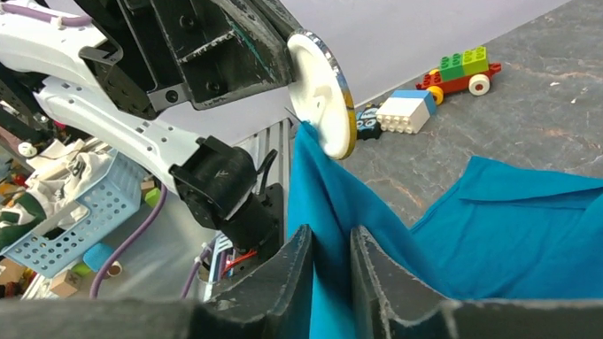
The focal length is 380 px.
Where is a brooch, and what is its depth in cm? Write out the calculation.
Location: (320, 94)
Edge pixels: (299, 33), (341, 159)
Size in the image = sqrt((341 - 299)^2 + (159 - 33)^2) = 133 px
Actual size: about 4.1 cm
Depth = focal length * actual size / size in the image = 380 * 4.1 / 133 = 11.7 cm
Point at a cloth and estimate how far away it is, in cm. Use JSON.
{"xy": [564, 231], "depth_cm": 33.2}
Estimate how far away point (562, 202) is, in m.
0.351
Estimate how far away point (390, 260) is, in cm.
10.4
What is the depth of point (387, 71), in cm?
72.2
